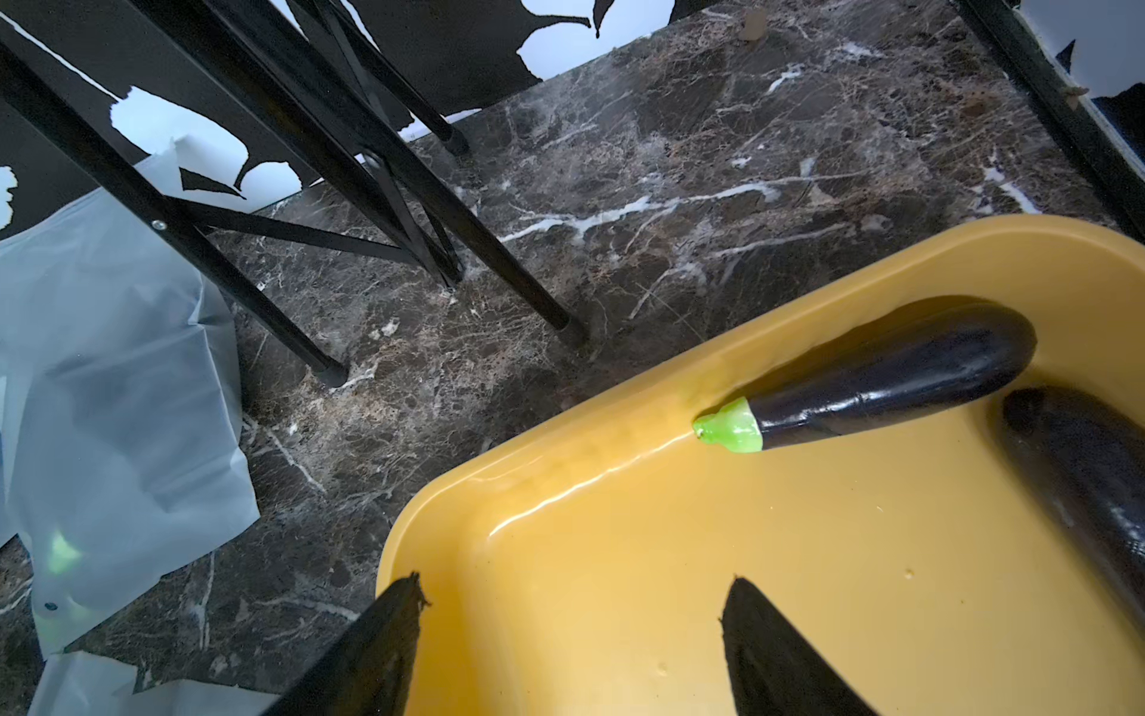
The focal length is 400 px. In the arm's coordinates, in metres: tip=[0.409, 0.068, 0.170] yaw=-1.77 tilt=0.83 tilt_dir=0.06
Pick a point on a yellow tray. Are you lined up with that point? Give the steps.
Yellow tray: pixel (619, 558)
Going straight down, the gripper lands at: (639, 549)
Gap right in the picture ~ -0.012 m
Gap up in the picture ~ -0.006 m
Picture right, in the arm's axes = (cos(yaw), sin(yaw)) = (cos(-1.77), sin(-1.77)) = (-0.198, -0.980)
Picture up, in the arm's axes = (-sin(yaw), cos(yaw)) = (0.980, -0.198)
Move = gap right * picture right + gap up * picture up = -0.012 * (-0.198, -0.980) + (-0.006) * (0.980, -0.198) = (-0.004, 0.013) m
Goal = tip + move = (0.409, 0.068) + (-0.004, 0.013) = (0.405, 0.081) m
Length of the move = sqrt((-0.004)**2 + 0.013**2) = 0.014 m
Lined up (within 0.02 m)? 0.014 < 0.02, so yes
